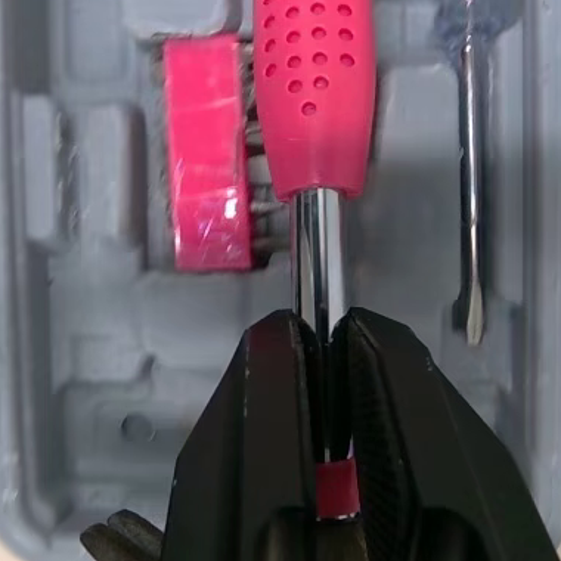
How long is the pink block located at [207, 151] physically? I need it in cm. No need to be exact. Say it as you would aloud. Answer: Five centimetres
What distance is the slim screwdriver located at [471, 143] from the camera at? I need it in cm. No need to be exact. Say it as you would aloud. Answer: Twelve centimetres
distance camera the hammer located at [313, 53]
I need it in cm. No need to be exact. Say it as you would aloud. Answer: Ten centimetres
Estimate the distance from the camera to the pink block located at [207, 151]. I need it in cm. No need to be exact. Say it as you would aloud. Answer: Twelve centimetres
